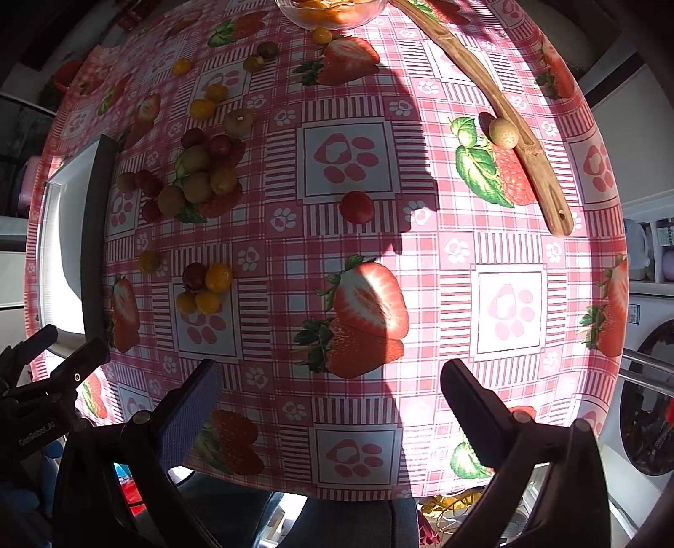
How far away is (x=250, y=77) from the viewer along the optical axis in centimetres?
19.2

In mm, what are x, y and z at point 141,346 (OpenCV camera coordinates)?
(-203, 64, 215)

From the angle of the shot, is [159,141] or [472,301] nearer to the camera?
[472,301]

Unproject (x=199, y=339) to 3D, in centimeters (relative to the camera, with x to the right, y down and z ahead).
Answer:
(-11.7, 4.6, 20.4)

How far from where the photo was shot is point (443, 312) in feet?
0.58

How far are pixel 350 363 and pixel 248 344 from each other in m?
0.08

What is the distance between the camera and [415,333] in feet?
0.59

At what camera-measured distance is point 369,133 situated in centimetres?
18.0

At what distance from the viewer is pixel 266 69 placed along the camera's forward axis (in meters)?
0.19

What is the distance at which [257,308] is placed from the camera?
19.5 cm

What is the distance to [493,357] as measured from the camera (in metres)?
0.17

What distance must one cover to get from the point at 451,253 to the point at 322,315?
0.345 ft

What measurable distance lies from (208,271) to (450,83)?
0.27m

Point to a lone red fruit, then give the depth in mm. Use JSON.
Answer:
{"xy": [356, 207], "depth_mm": 167}

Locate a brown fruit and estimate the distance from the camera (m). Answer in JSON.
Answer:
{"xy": [504, 133], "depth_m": 0.143}

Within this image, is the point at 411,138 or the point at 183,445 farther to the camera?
the point at 411,138

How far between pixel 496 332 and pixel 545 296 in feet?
0.19

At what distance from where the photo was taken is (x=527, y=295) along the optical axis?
16.7 centimetres

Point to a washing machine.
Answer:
(645,401)
